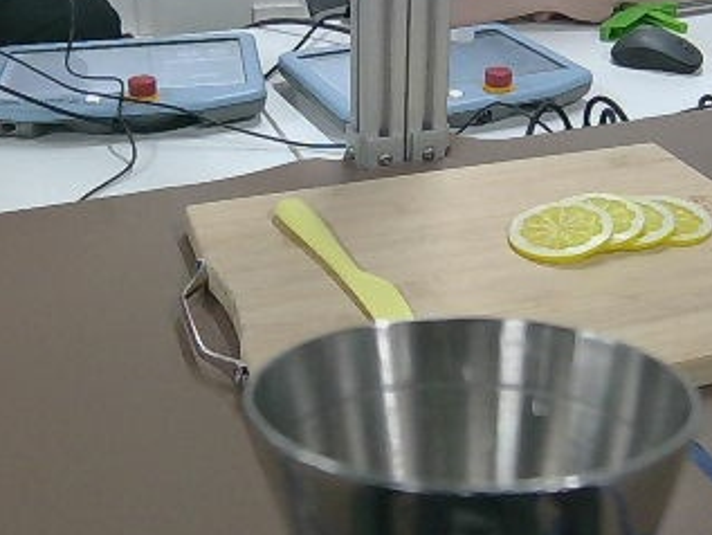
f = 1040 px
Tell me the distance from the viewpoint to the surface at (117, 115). Its depth is about 40.2 inches.
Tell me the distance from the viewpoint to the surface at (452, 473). Its depth is about 5.5 inches.
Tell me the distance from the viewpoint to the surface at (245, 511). Its depth is about 16.8 inches.
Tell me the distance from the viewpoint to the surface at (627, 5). Its depth is about 55.9 inches.
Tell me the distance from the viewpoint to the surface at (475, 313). Its depth is about 20.6 inches.
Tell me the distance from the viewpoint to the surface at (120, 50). Its depth is about 46.5 inches.
